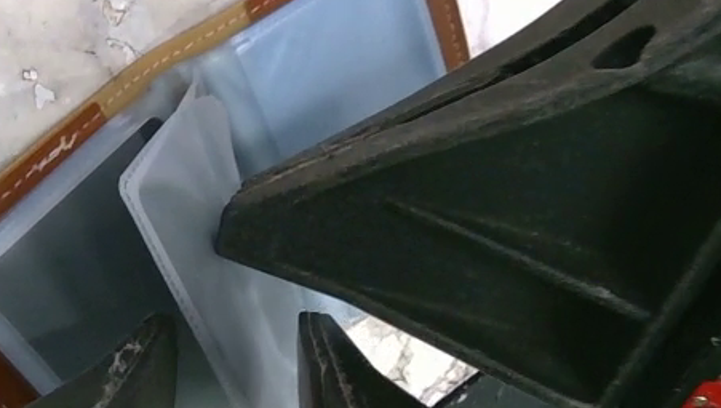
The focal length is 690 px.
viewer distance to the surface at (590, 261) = 13 centimeters.
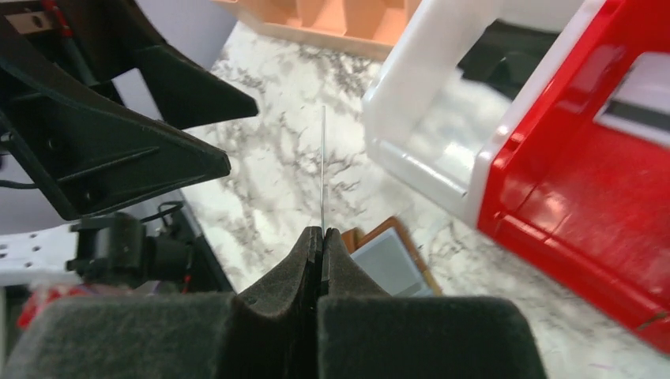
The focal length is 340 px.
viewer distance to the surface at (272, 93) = 49 centimeters.
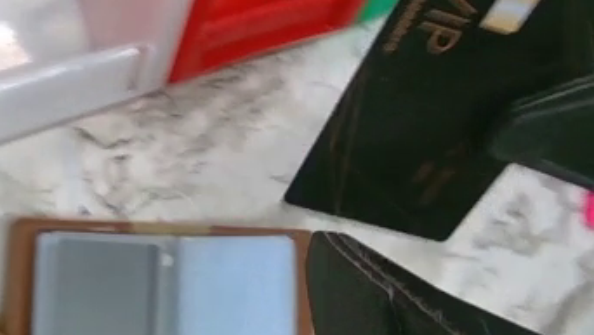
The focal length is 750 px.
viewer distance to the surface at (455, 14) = 19 centimeters.
